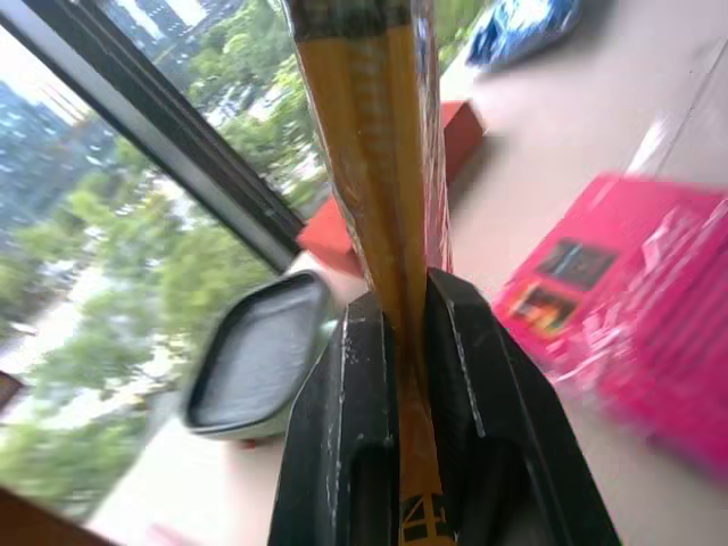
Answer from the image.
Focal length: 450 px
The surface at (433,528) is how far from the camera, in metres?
Approximately 0.088 m

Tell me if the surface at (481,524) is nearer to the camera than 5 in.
Yes

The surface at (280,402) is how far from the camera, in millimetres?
Approximately 365 mm

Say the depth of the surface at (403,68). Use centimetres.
Approximately 5.5 cm

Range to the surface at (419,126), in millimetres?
Approximately 61 mm

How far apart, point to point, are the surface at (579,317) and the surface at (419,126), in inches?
Approximately 9.3 in

